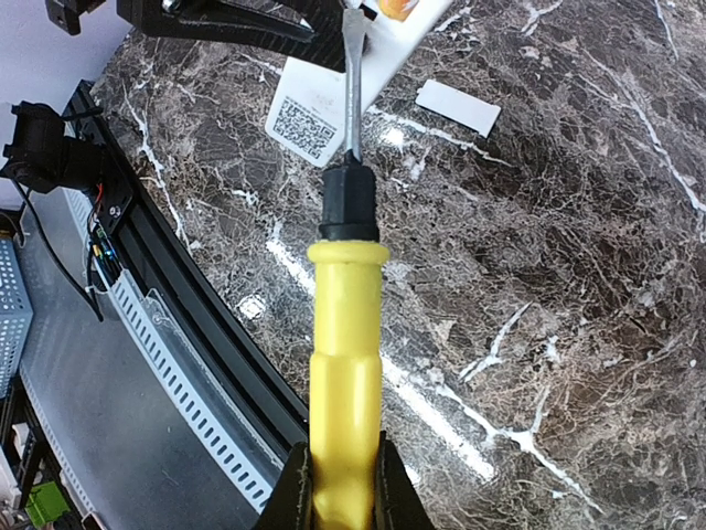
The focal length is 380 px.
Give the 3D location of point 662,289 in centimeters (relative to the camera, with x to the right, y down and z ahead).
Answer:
(22.4, 1.7, 19.8)

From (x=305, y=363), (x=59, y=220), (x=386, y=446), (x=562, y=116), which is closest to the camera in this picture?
(x=386, y=446)

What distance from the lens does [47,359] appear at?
462 mm

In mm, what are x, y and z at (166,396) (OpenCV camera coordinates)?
(-185, 138, 352)

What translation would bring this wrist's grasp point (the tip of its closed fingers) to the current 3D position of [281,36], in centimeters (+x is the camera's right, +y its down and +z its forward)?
(-1.9, -12.3, 0.9)

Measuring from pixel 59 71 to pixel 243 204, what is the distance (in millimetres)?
457

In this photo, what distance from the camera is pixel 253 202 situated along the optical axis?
12.64 inches

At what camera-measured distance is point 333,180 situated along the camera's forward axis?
84 mm

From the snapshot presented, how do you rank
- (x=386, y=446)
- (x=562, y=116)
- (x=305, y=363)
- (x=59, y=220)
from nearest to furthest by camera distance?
(x=386, y=446)
(x=562, y=116)
(x=305, y=363)
(x=59, y=220)

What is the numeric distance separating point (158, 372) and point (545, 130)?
41.9 centimetres

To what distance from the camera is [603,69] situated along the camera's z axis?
21.4cm

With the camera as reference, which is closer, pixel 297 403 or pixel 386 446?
pixel 386 446

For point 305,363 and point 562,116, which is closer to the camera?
point 562,116

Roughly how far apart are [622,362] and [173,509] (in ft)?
1.556

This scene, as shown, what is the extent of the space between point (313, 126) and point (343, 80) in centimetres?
3.1

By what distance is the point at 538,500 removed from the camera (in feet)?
0.728

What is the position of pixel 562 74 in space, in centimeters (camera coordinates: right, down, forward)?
(16.6, -14.5, 22.8)

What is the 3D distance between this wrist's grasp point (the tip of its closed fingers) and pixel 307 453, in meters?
0.018

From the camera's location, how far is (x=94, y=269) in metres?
0.409

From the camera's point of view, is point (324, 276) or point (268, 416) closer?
point (324, 276)

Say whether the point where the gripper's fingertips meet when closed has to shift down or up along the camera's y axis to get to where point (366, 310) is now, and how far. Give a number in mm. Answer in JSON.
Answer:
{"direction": "up", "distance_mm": 42}

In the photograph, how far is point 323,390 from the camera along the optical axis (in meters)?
0.081

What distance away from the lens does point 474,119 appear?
0.250 meters

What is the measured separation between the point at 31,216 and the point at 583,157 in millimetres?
767

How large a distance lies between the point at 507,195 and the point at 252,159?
8.54 inches

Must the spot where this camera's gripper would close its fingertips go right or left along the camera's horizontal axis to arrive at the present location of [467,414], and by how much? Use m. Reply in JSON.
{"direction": "right", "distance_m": 0.089}

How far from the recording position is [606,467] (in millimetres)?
205
